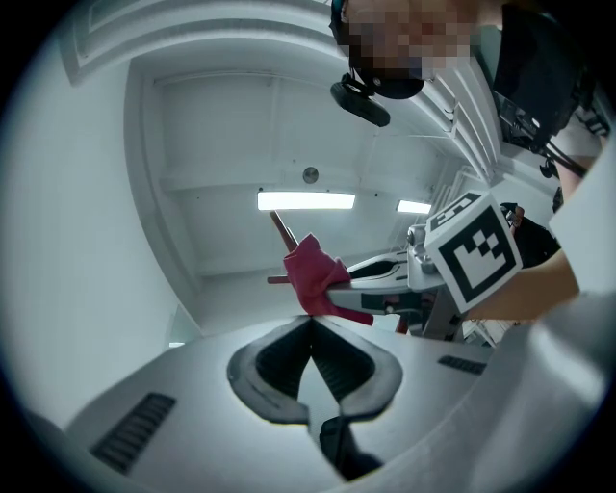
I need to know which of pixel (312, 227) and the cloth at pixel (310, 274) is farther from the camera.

I think pixel (312, 227).

